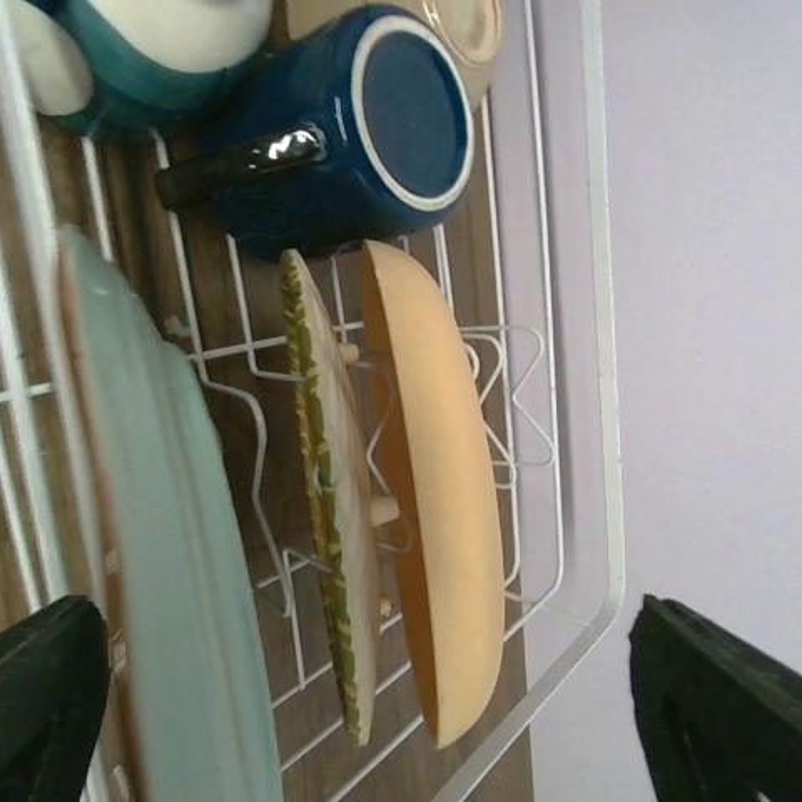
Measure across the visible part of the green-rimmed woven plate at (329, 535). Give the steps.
Real span ≈ 13.6 cm
Edge pixels: (308, 267), (372, 714)
Apparent span = √((372 - 308)² + (714 - 267)²) = 452 px
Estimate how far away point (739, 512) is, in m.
0.414
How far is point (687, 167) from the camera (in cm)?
39.7
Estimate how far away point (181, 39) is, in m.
0.203
